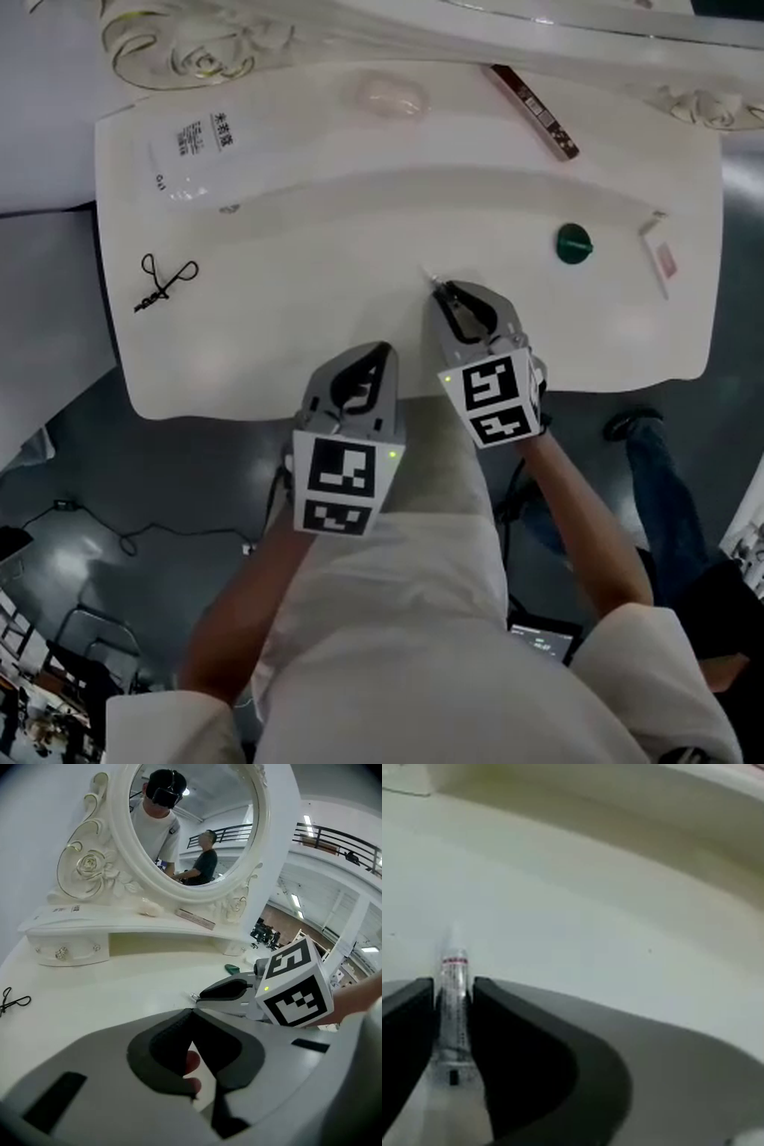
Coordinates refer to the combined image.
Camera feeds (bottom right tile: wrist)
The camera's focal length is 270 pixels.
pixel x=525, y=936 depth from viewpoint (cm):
14.8
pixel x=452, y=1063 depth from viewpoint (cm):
11.2
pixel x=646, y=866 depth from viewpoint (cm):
21.4
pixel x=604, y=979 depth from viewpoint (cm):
14.7
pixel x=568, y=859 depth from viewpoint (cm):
19.6
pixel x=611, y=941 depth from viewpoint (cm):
16.2
